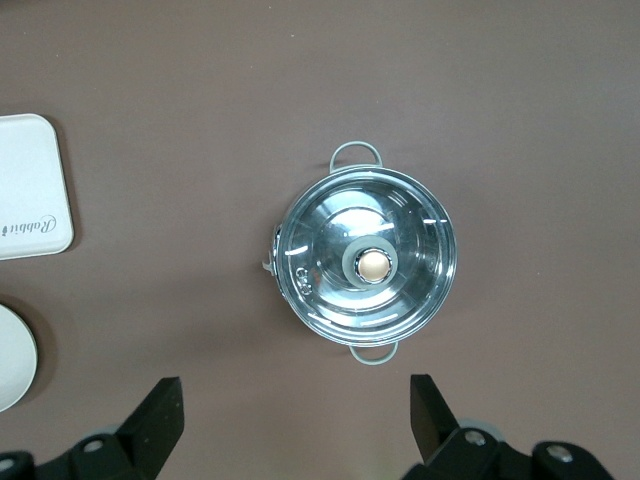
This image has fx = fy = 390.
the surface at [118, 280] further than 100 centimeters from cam no
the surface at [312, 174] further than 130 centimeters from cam no
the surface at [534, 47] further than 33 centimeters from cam yes
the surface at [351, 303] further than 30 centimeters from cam yes
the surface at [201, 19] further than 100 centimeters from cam no
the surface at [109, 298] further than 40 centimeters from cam yes
